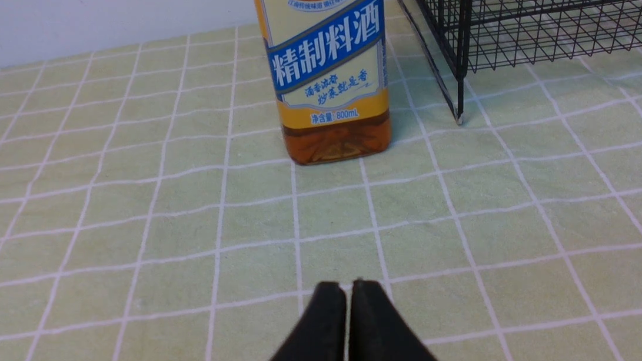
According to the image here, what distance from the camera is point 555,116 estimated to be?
0.374 m

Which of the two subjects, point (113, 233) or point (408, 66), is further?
point (408, 66)

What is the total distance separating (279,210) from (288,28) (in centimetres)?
11.1

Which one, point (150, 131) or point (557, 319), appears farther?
point (150, 131)

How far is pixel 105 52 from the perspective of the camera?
0.543m

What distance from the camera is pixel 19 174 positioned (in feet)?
1.324

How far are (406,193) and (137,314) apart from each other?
0.564ft

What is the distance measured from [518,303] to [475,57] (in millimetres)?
243

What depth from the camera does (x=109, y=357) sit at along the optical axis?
27.4cm

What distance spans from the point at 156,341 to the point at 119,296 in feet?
0.140

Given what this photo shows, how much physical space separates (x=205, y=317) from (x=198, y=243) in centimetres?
5.6

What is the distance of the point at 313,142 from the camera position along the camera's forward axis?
357 mm

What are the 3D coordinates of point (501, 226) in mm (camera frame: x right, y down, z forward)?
(104, 26, 304)

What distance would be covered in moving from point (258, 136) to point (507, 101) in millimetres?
188

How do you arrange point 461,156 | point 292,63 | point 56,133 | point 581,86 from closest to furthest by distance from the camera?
point 292,63
point 461,156
point 581,86
point 56,133

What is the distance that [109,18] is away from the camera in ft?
1.736

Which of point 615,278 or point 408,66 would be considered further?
point 408,66

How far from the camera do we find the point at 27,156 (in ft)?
1.382

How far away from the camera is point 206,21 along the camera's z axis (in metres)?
0.543

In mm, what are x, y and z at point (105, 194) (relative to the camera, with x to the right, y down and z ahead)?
(-148, 10, 372)

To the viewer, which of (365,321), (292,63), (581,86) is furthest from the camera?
(581,86)

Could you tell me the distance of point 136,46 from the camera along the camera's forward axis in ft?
1.784

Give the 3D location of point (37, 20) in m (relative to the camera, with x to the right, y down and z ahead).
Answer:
(-0.271, -0.153, 0.521)
